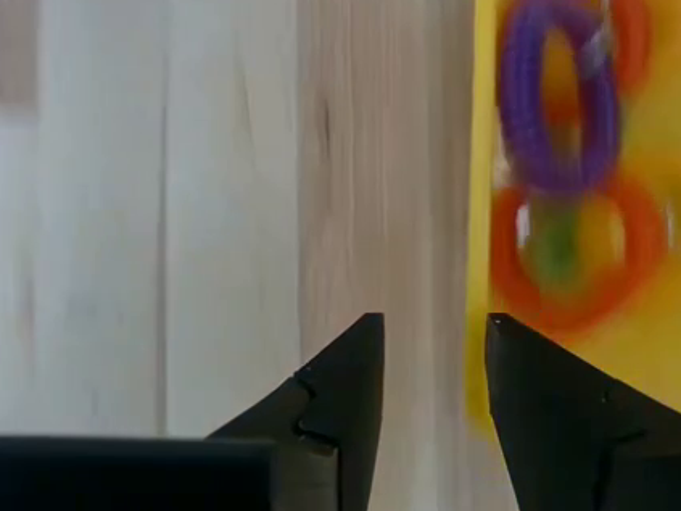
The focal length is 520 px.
The spot at pixel x=533, y=179 is it farther from camera than the spot at pixel x=97, y=70? -> No.
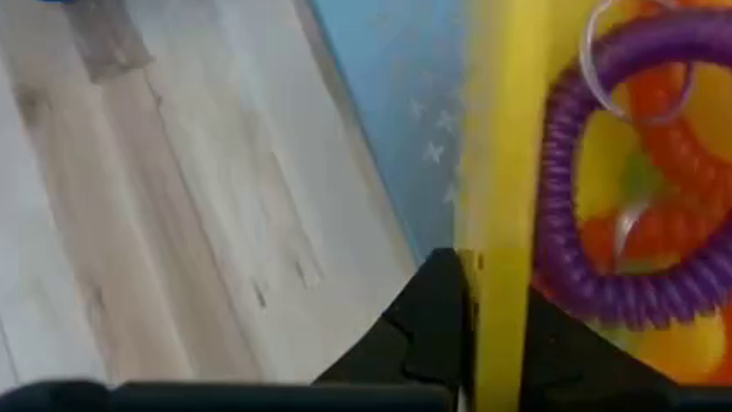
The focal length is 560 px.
The spot at pixel x=707, y=373 is it farther from camera than the spot at pixel x=73, y=269? -> No.
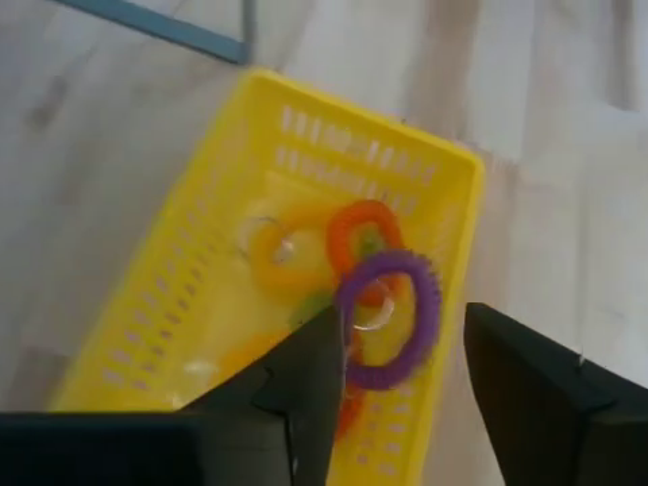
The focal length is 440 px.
The spot at pixel x=219, y=257 is it farther from camera than the spot at pixel x=556, y=199? -> No.
